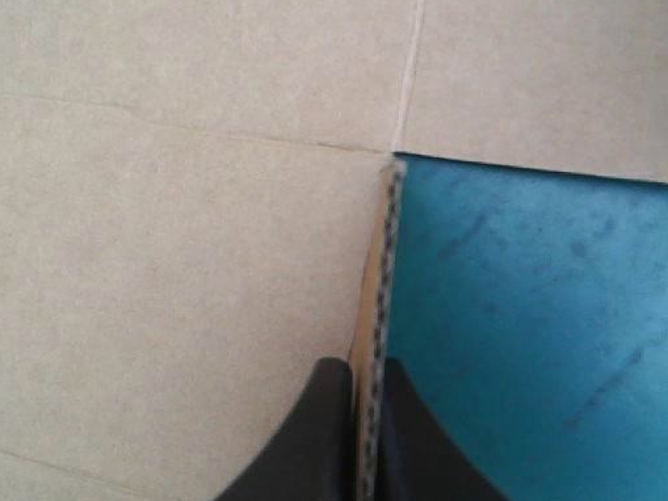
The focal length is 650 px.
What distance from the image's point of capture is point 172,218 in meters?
0.178

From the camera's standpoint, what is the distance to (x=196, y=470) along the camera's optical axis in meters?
0.172

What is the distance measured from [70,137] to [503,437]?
0.468ft

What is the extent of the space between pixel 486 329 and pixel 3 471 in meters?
0.140

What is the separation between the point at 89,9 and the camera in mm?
189

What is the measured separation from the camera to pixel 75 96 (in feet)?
0.620

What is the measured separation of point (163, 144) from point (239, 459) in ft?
0.284

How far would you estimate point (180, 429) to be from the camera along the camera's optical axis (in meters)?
0.174

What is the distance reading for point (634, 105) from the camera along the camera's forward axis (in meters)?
0.146

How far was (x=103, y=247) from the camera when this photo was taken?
0.183 meters

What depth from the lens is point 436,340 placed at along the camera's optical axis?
15.5 cm

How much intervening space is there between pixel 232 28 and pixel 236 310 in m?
0.076

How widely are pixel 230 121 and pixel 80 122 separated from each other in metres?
0.046

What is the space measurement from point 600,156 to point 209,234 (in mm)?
100

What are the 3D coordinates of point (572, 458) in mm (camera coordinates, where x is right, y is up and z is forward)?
(53, -46, 146)

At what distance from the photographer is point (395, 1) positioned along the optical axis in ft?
0.537

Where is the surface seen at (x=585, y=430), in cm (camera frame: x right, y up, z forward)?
(5.6, -4.0, 14.5)

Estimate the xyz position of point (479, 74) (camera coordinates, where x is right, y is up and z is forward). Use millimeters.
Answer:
(36, 43, 157)
